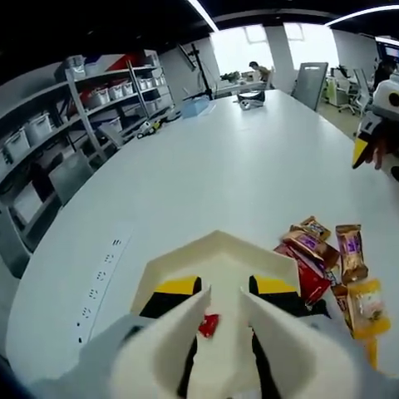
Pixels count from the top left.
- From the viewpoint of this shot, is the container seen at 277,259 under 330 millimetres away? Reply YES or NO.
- YES.
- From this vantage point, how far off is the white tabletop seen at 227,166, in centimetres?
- 42.3 centimetres.
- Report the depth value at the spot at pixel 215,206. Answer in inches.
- 12.7 inches.
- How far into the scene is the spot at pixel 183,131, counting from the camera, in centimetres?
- 84.2 centimetres.
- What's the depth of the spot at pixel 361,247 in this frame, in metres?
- 0.143 metres.
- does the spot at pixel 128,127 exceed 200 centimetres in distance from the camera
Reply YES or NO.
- YES.
